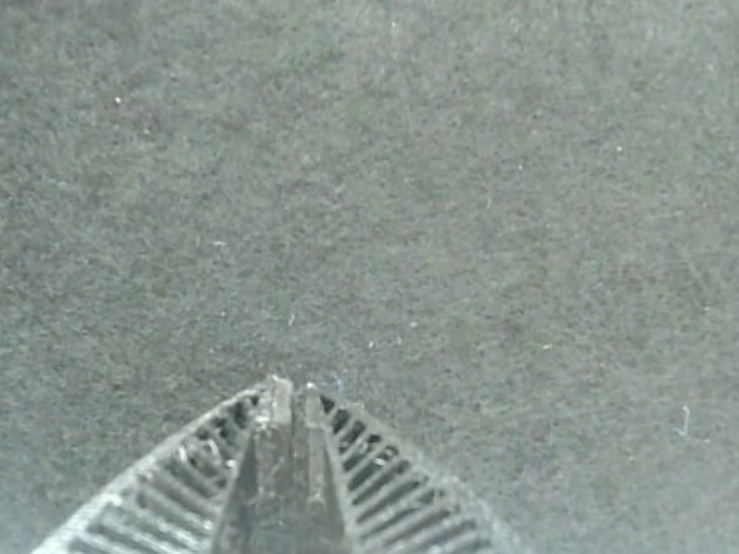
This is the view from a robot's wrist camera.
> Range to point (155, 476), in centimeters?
10.2 cm
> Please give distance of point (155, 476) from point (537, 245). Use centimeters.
8.8 cm
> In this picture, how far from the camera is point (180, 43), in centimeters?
15.4 cm
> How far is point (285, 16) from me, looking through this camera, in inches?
6.1 in
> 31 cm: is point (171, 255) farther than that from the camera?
No
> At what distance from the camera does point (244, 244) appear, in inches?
5.8 in
